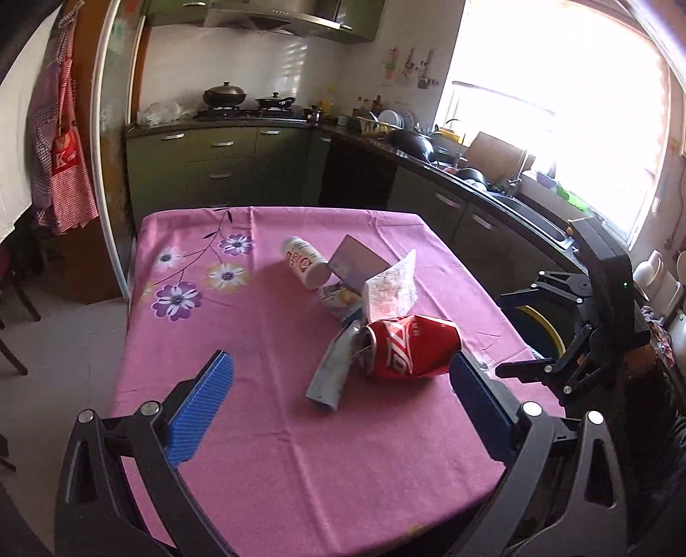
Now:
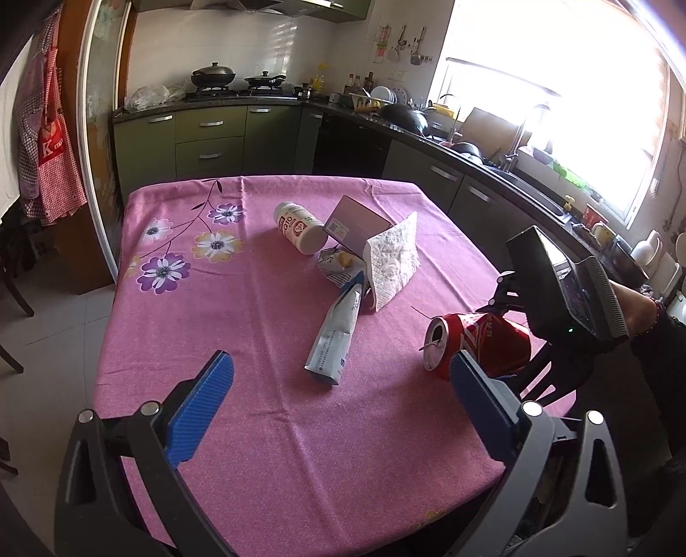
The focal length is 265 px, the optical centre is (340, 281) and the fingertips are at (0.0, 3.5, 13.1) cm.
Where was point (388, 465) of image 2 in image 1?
[377, 484]
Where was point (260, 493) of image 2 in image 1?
[261, 503]
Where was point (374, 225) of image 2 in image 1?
[373, 266]
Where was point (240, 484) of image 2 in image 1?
[242, 494]
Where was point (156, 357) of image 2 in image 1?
[170, 380]
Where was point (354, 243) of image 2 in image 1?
[355, 281]
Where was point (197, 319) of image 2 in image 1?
[209, 347]
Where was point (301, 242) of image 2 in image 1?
[306, 278]
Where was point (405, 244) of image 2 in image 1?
[403, 281]
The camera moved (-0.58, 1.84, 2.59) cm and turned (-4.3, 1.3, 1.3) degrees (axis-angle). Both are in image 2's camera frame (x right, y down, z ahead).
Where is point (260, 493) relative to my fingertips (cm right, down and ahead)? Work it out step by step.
Same point in image 1: (261, 503)
Lens distortion: too large to triangulate
Depth by eye ~ 13.8 cm
Right of the camera ~ -5.8 cm
Down from the camera ~ 15.4 cm
Offset = (right, down, depth) - fingertips = (-5.8, 15.4, 13.8) - (0.0, 3.5, 13.1) = (-5.8, 11.9, 0.7) cm
Between the fingers? no
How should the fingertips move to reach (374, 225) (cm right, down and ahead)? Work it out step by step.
Same point in image 1: (373, 266)
Lens distortion: small
Without the rotation = (373, 266) rotated by (4.3, -1.3, -1.3) degrees = (367, 245)
Parallax in y = 245 - 225 = 20 px
Pixels from centre = 245 - 281 = -36 px
Depth = (focal length * move down - pixels from centre * move ahead) / parallax = (265 * 1.84 - (-36) * 2.59) / 20 = (487.6 - (-93.24)) / 20 = 580.84 / 20 = 29.0 cm
Right of the camera = (x - centre x) * depth / focal length = (374 - 340) * 29.0 / 265 = 3.7 cm
Down from the camera = (y - centre y) * depth / focal length = (225 - 281) * 29.0 / 265 = -6.1 cm
Offset = (right, down, depth) - fingertips = (3.7, -6.1, 29.0) - (0.0, 3.5, 13.1) = (3.7, -9.6, 15.9) cm
Between the fingers? no
